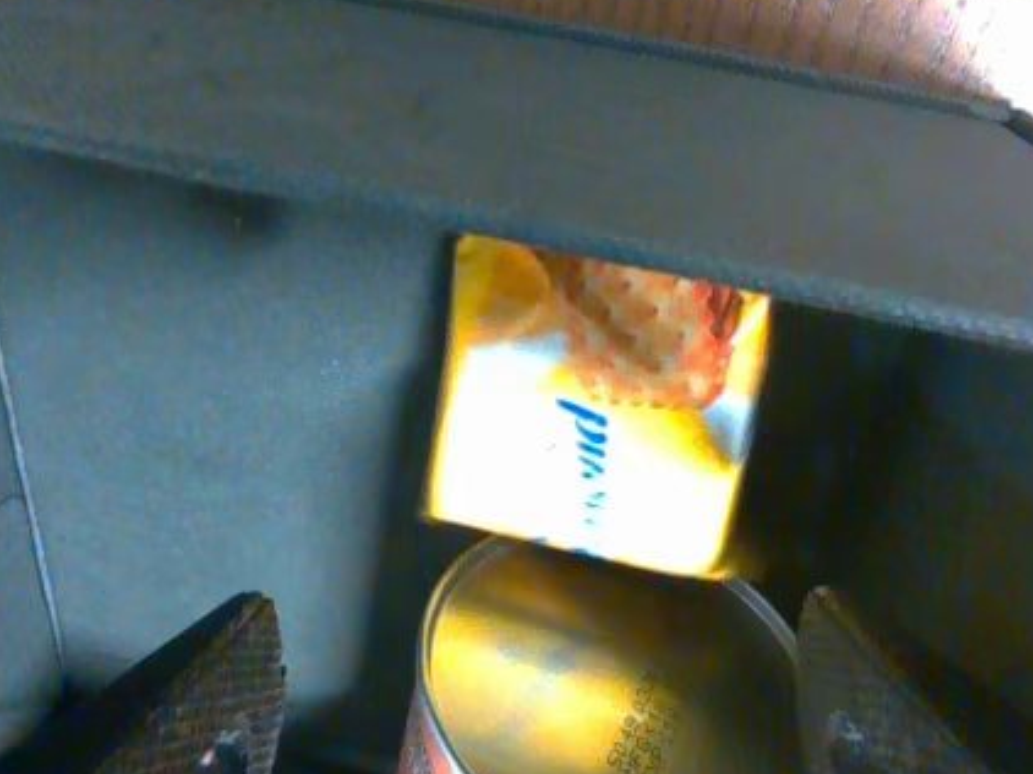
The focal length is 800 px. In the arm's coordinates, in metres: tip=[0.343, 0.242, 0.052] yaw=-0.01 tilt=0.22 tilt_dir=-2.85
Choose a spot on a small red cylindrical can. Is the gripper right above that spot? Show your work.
Small red cylindrical can: at (586, 657)
Spot straight below the gripper: (571, 495)
Error right in the picture: about 0.004 m
Error up in the picture: about -0.025 m
Picture right, in the arm's axes = (cos(yaw), sin(yaw)) = (cos(-0.01), sin(-0.01)) = (1.000, -0.010)
Picture up, in the arm's axes = (-sin(yaw), cos(yaw)) = (0.010, 1.000)
Move = error right * picture right + error up * picture up = 0.004 * (1.000, -0.010) + (-0.025) * (0.010, 1.000) = (0.004, -0.025) m
New position = tip + move = (0.343, 0.242) + (0.004, -0.025) = (0.347, 0.217) m
Distance to move = sqrt(0.004^2 + (-0.025)^2) = 0.025 m
Lined up (within 0.02 m)? 0.025 >= 0.02, so no
